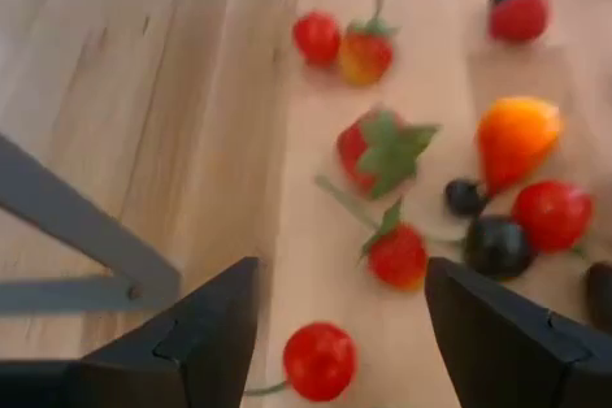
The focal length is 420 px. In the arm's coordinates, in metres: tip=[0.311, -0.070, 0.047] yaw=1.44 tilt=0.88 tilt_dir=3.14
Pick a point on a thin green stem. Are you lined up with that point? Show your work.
Thin green stem: at (264, 393)
Where the gripper would land, going straight down: (363, 327)
Offset right in the image ≈ -0.037 m
Offset up in the image ≈ -0.022 m
Image right, in the arm's axes = (cos(yaw), sin(yaw)) = (cos(1.44), sin(1.44)) = (0.130, 0.991)
Image up, in the arm's axes = (-sin(yaw), cos(yaw)) = (-0.991, 0.130)
Move = offset right · image right + offset up · image up = -0.037 · (0.130, 0.991) + (-0.022) · (-0.991, 0.130) = (0.017, -0.040) m
New position = tip + move = (0.311, -0.070) + (0.017, -0.040) = (0.328, -0.110) m
Length of the move = √(0.017² + (-0.040)²) = 0.043 m
Lined up (within 0.02 m)? 0.043 ≥ 0.02, so no
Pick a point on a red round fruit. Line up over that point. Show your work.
Red round fruit: at (318, 352)
Where the gripper would land, going straight down: (363, 327)
Offset right in the image ≈ -0.015 m
Offset up in the image ≈ -0.012 m
Image right, in the arm's axes = (cos(yaw), sin(yaw)) = (cos(1.44), sin(1.44)) = (0.130, 0.991)
Image up, in the arm's axes = (-sin(yaw), cos(yaw)) = (-0.991, 0.130)
Move = offset right · image right + offset up · image up = -0.015 · (0.130, 0.991) + (-0.012) · (-0.991, 0.130) = (0.010, -0.016) m
New position = tip + move = (0.311, -0.070) + (0.010, -0.016) = (0.321, -0.086) m
Length of the move = √(0.010² + (-0.016)²) = 0.019 m
Lined up before moving (within 0.02 m)? 0.019 < 0.02, so yes
